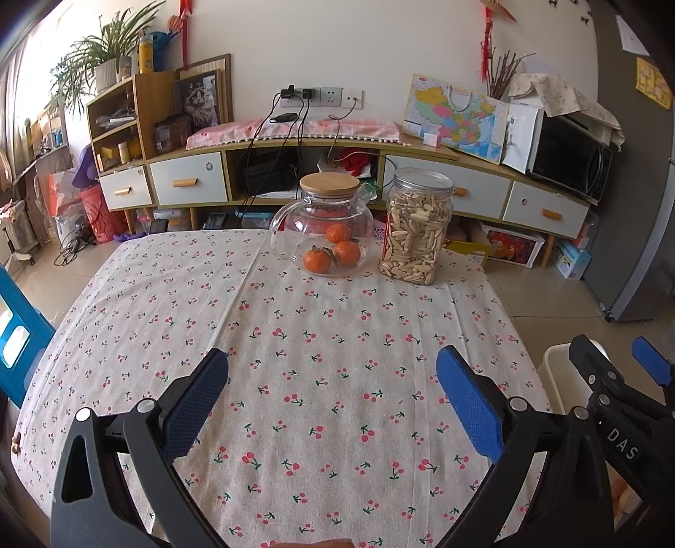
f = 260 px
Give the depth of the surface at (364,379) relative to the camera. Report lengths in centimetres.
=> From the lens, the surface at (364,379) is about 26cm away.
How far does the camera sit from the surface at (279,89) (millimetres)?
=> The camera is separated from the surface at (279,89) by 858mm.
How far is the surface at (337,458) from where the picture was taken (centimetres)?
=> In camera coordinates, the surface at (337,458) has a depth of 19cm.
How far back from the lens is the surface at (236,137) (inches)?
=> The distance between the lens and the surface at (236,137) is 31in.
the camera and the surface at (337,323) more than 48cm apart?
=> No.
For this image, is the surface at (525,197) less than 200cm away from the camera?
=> Yes.
